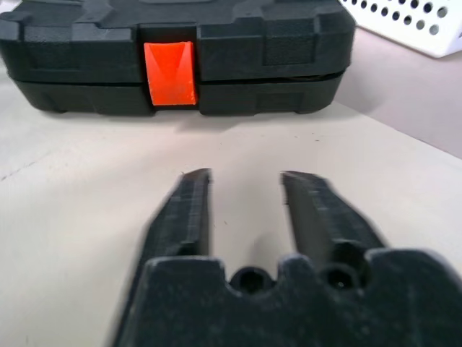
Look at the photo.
Guess how far the orange latch is from the lens. I need it in metres.
The orange latch appears at a camera distance of 0.170 m.

Width across the orange latch, please. I need it in metres.
The physical width of the orange latch comes out to 0.028 m.

